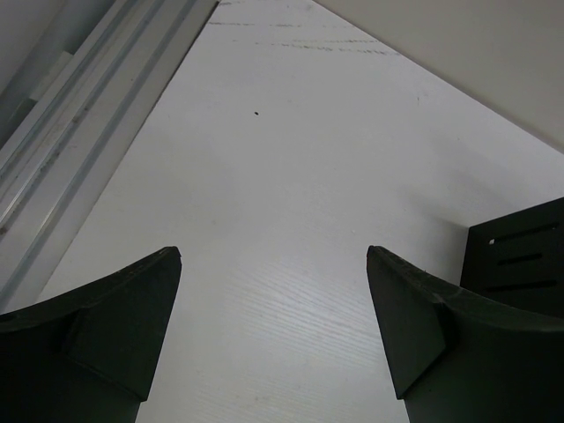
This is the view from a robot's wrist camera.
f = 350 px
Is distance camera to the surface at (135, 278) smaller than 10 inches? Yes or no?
Yes.

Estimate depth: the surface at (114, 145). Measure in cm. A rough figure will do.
Approx. 34 centimetres.

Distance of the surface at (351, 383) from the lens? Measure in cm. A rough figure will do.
Approx. 33 centimetres.

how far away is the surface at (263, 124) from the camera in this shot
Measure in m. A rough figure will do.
Approx. 0.39 metres.

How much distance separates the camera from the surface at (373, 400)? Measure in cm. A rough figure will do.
Approx. 34 centimetres.

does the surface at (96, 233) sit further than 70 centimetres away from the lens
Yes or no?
No.

